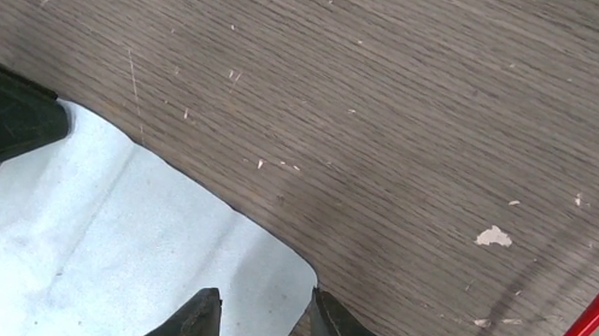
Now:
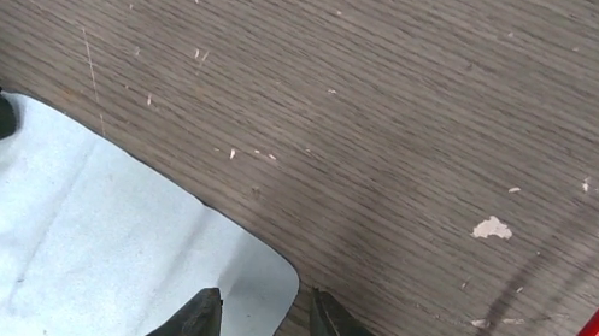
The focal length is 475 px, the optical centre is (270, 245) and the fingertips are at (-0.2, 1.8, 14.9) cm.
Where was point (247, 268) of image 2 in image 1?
[270, 267]
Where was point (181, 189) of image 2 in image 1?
[212, 195]
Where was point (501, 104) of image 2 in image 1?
[503, 126]
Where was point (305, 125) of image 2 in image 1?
[327, 140]
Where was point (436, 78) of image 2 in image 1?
[446, 102]
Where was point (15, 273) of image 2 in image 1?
[55, 268]
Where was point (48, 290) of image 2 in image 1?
[85, 284]
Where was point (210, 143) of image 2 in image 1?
[240, 154]
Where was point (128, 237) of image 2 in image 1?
[161, 237]
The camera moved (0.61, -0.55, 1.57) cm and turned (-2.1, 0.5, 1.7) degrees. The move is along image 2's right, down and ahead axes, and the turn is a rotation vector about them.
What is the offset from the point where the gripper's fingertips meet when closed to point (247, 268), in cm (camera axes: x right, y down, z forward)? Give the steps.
In image 1: (270, 267)
Lens distortion: small
Without the rotation = (270, 267) rotated by (2.1, -0.5, -1.7) degrees = (266, 250)
Shift in x = 266 - 247 = 19 px
Pixels from centre = 266 - 270 = -4 px
Depth = (focal length · move right - pixels from centre · move ahead) / shift = (475 · 0.61 - (-4) · 1.57) / 19 = (289.75 - (-6.28)) / 19 = 296.03 / 19 = 15.6 cm
Right of the camera = (x - centre x) · depth / focal length = (247 - 270) · 15.6 / 475 = -0.8 cm
Down from the camera = (y - centre y) · depth / focal length = (268 - 245) · 15.6 / 475 = 0.8 cm
From the fingertips = (right, down, depth) - fingertips = (-0.8, 0.8, 15.6) - (-0.2, 1.8, 14.9) = (-0.6, -1.0, 0.7) cm
Would the fingertips close on that exact spot? maybe
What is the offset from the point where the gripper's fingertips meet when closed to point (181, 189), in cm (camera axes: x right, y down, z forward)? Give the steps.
In image 1: (212, 195)
Lens distortion: small
Without the rotation = (212, 195) rotated by (2.1, -0.5, -1.7) degrees = (206, 179)
Shift in x = 206 - 181 = 25 px
Pixels from centre = 206 - 270 = -64 px
Depth = (focal length · move right - pixels from centre · move ahead) / shift = (475 · 0.61 - (-64) · 1.57) / 25 = (289.75 - (-100.48)) / 25 = 390.23 / 25 = 15.6 cm
Right of the camera = (x - centre x) · depth / focal length = (181 - 270) · 15.6 / 475 = -2.9 cm
Down from the camera = (y - centre y) · depth / focal length = (189 - 245) · 15.6 / 475 = -1.8 cm
From the fingertips = (right, down, depth) - fingertips = (-2.9, -1.8, 15.6) - (-0.2, 1.8, 14.9) = (-2.7, -3.6, 0.7) cm
Would the fingertips close on that exact spot? no
